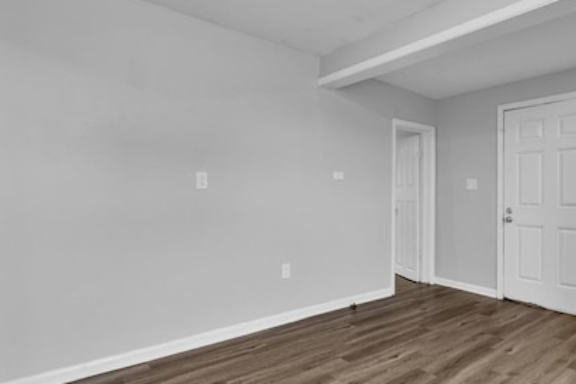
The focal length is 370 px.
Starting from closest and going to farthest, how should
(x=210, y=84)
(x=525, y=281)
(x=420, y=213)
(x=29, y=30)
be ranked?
(x=29, y=30) < (x=210, y=84) < (x=525, y=281) < (x=420, y=213)

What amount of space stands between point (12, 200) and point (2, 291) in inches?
20.7

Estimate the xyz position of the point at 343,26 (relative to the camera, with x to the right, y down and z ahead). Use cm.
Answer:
(47, -132, 292)

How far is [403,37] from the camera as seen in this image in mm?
2718

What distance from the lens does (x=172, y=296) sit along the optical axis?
9.29 ft

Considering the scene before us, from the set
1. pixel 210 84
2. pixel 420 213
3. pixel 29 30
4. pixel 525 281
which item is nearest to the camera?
pixel 29 30

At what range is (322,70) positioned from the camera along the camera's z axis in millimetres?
3565

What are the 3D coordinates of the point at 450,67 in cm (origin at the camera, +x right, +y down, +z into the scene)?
(161, -121, 342)

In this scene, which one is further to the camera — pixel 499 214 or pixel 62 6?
pixel 499 214

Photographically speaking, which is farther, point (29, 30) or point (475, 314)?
point (475, 314)

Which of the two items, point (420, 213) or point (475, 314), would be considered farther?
point (420, 213)

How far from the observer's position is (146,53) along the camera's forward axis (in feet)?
9.02

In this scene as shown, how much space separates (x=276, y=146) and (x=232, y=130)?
1.41 ft

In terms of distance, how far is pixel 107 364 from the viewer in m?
2.60

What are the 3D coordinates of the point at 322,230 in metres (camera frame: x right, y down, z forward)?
(0.36, 0.38, 3.61)

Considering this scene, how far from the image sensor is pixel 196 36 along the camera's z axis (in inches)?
116

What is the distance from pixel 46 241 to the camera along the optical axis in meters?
2.44

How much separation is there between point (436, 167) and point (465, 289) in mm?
1554

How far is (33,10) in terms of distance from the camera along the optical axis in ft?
7.95

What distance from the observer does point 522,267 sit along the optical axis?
3.65 meters

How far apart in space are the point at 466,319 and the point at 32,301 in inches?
131

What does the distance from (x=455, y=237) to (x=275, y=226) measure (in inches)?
95.4

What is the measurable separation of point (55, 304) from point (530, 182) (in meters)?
4.20
